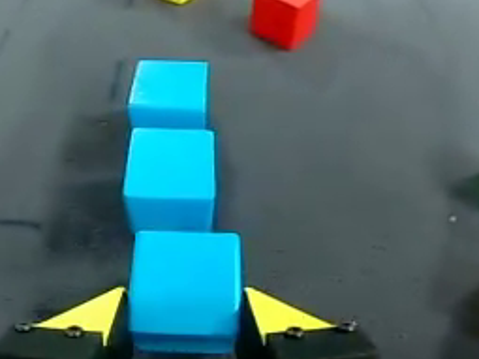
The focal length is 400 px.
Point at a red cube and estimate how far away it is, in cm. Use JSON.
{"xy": [284, 17], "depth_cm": 20.9}
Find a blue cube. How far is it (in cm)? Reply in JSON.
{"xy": [185, 294], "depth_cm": 9.9}
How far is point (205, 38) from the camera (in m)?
0.231
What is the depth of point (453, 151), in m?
0.173
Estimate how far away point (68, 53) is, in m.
0.226
